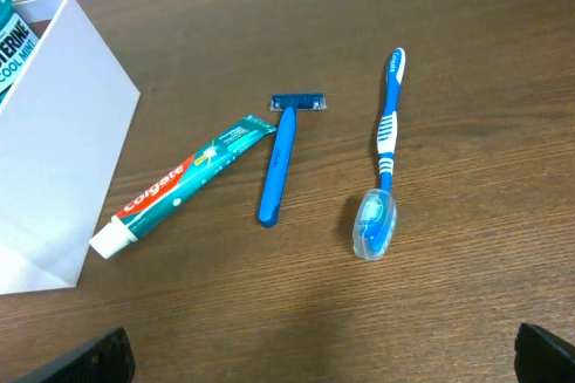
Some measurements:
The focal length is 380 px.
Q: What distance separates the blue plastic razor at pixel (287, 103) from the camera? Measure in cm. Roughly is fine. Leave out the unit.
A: 29
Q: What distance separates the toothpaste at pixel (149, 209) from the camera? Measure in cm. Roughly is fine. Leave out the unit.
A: 24
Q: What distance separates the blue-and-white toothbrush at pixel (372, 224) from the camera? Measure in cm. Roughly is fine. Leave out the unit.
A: 21
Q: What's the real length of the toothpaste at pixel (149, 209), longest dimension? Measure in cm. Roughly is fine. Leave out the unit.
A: 14
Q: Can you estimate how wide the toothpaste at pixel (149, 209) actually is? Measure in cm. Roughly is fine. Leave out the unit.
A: 2
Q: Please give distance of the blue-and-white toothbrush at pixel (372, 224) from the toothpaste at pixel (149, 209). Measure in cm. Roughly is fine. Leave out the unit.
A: 14
